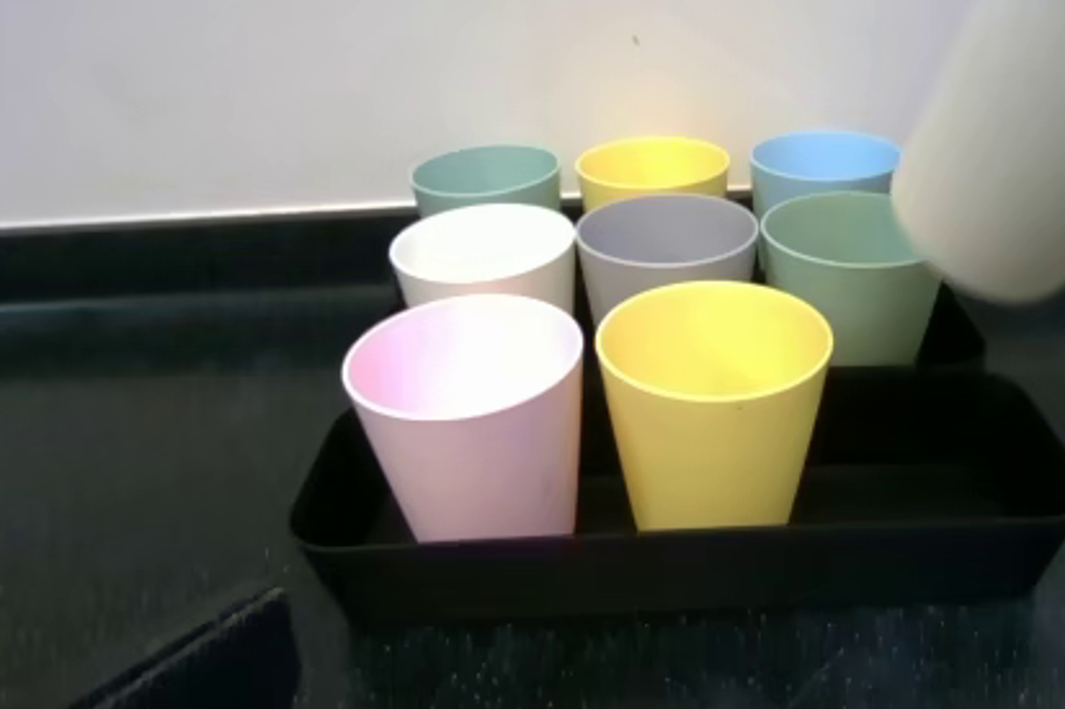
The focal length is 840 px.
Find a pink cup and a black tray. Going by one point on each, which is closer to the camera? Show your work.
Pink cup: at (465, 416), depth: about 23.7 cm
Black tray: at (692, 558), depth: about 26.2 cm
Compare the depths: 23.7 < 26.2
Answer: pink cup
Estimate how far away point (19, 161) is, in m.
0.475
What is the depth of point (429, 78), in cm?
45.0
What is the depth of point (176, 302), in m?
0.504
